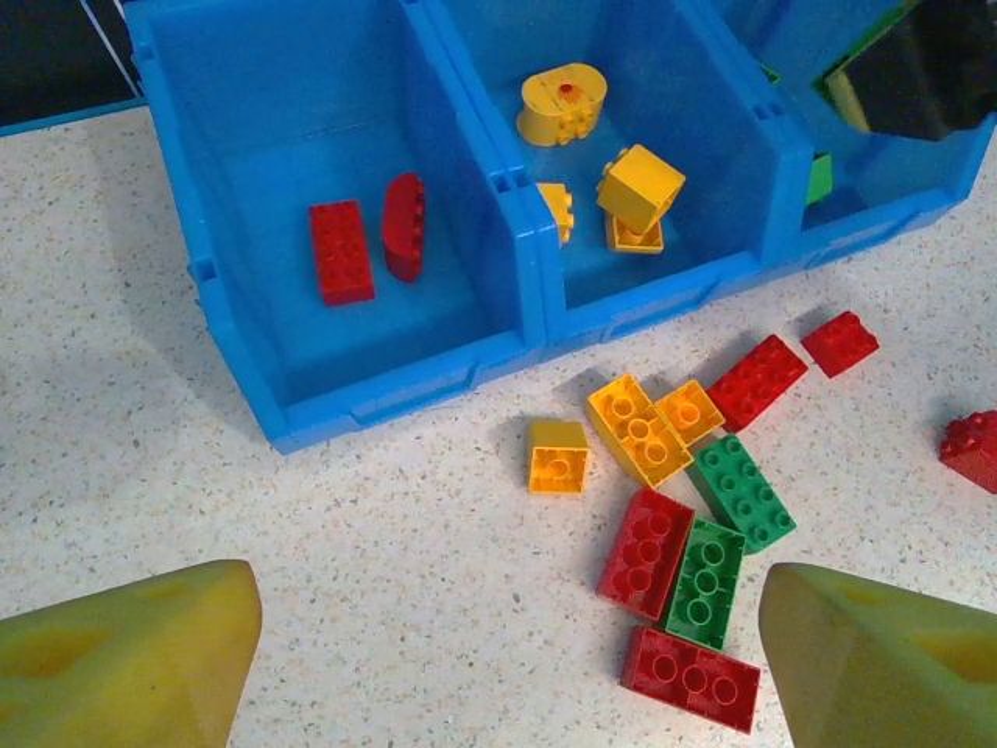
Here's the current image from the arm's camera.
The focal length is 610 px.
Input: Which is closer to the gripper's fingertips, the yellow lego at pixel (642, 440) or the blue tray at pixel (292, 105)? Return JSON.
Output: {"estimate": "yellow lego"}
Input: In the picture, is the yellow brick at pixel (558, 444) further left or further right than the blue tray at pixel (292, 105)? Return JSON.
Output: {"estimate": "right"}
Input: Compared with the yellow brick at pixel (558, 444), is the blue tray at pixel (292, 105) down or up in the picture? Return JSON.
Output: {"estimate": "up"}
